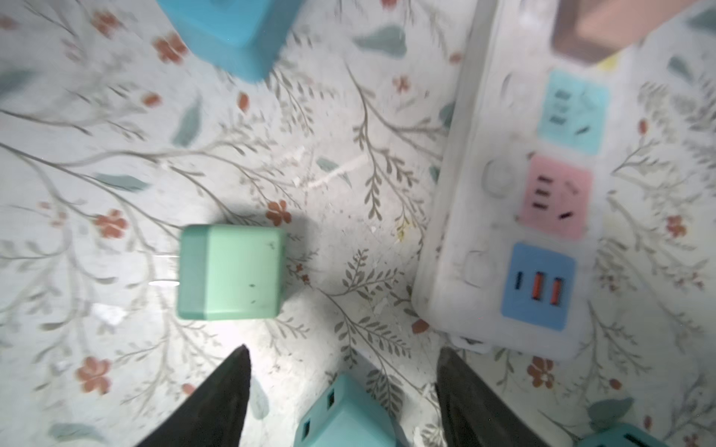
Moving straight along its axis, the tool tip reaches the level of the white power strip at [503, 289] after three centimetres.
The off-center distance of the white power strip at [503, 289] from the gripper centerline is eight centimetres right.
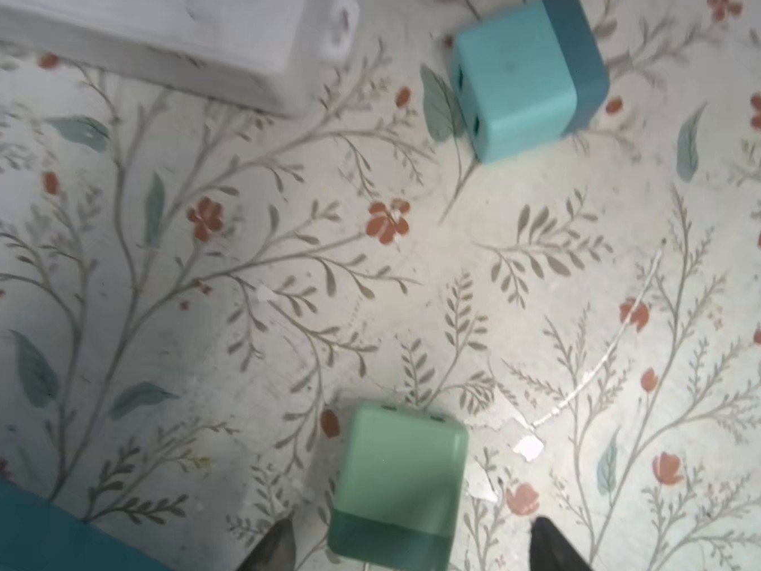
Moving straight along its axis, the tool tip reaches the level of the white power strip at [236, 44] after ten centimetres.
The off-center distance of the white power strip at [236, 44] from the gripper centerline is six centimetres left.
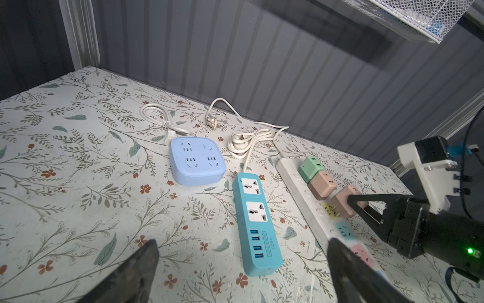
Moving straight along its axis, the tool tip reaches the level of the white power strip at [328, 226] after sixteen centimetres.
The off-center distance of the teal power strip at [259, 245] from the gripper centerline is three centimetres right.
